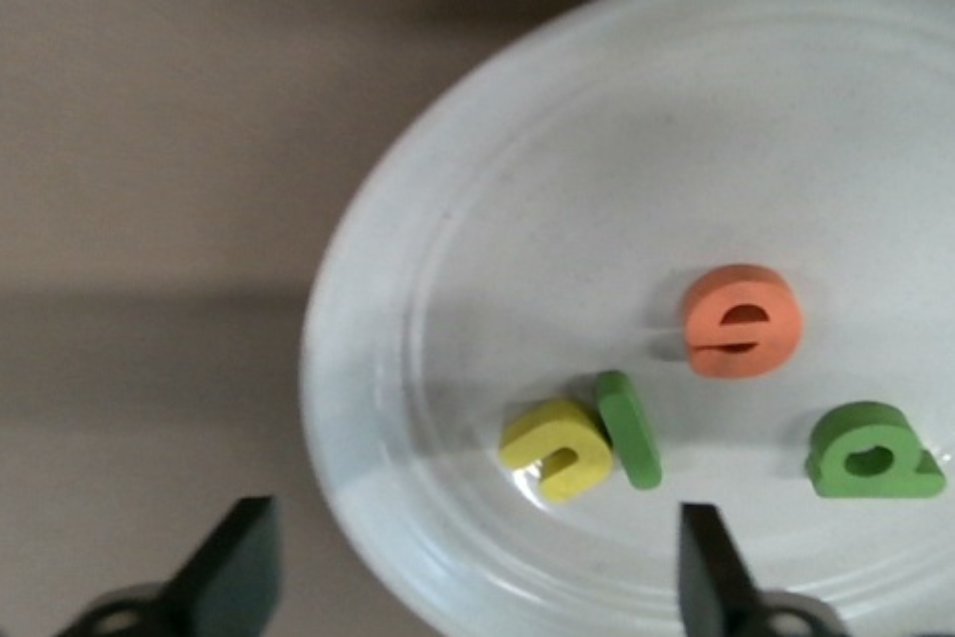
- How far does the beige plate at column 493, row 264 sit from the gripper fingertips in millimetres?
- 56 millimetres
